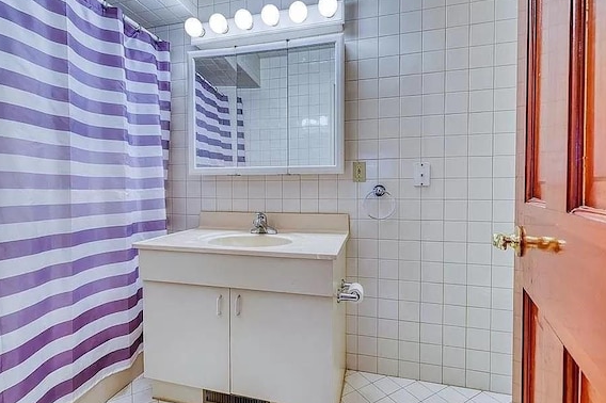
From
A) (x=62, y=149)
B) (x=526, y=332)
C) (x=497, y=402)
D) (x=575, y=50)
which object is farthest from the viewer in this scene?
(x=497, y=402)

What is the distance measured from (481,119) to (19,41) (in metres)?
1.81

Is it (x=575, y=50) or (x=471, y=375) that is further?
(x=471, y=375)

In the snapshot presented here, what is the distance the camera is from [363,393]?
157 cm

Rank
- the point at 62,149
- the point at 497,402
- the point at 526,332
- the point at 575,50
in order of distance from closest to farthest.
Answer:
the point at 575,50
the point at 526,332
the point at 62,149
the point at 497,402

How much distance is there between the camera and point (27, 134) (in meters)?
1.11

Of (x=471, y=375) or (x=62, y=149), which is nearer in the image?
(x=62, y=149)

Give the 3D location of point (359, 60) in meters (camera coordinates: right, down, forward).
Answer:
(0.28, -0.71, 1.65)

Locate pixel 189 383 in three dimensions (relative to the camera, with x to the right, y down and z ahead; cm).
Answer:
(-48, 77, 142)

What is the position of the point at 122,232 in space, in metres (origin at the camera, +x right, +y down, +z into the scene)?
(-0.84, 0.14, 1.53)

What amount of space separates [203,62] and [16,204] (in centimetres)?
114

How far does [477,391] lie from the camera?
158 cm

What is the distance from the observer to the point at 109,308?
4.93 feet

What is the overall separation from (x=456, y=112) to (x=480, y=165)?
272mm

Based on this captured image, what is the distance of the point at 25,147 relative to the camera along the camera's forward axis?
3.64 feet

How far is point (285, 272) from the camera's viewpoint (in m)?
1.26

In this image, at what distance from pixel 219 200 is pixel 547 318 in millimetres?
1585

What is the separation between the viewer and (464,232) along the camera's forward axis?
1567 millimetres

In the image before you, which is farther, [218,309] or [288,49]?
[288,49]

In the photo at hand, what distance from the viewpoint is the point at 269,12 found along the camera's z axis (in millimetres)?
1637

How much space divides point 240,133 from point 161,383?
126 centimetres

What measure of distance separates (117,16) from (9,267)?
1130mm

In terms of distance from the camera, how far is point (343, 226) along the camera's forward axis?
169cm
